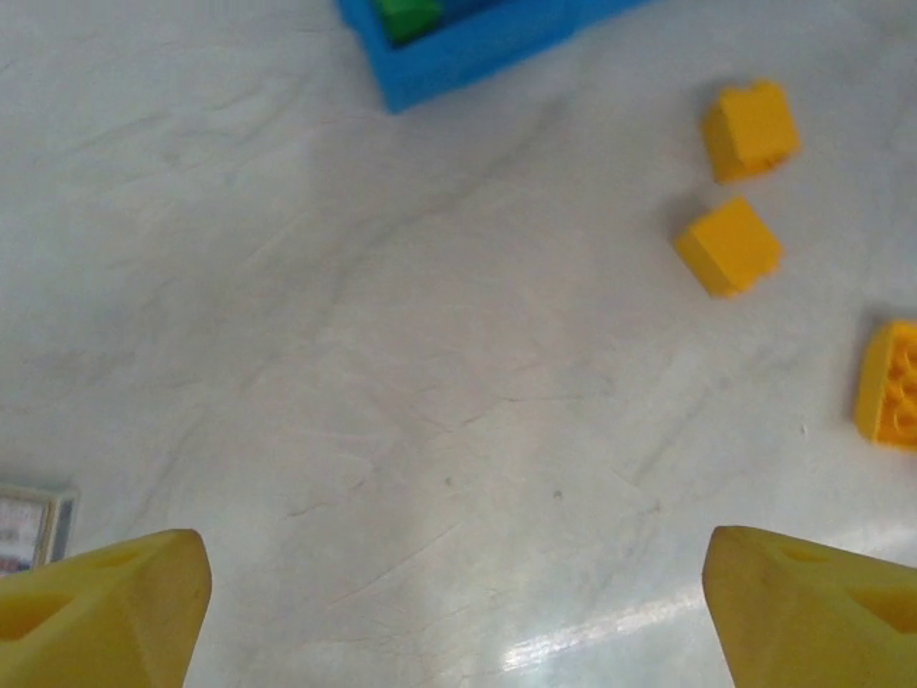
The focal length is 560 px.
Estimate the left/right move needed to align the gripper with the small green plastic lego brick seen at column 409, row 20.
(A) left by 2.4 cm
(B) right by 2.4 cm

A

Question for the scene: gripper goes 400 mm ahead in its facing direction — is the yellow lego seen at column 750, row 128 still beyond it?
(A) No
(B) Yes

A

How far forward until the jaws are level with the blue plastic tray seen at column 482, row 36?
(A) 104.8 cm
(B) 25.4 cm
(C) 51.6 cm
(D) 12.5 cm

B

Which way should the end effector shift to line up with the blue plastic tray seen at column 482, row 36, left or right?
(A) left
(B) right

B

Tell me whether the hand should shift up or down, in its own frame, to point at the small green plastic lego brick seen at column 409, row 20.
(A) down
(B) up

B

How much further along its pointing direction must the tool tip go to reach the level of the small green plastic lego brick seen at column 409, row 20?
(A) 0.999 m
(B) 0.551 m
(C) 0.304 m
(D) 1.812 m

C

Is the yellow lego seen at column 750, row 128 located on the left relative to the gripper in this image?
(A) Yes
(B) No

B

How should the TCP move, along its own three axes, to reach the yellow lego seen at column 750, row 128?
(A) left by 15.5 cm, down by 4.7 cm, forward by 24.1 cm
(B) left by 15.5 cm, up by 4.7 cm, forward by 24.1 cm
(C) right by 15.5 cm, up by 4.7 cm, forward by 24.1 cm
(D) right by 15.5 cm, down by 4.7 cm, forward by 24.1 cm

C

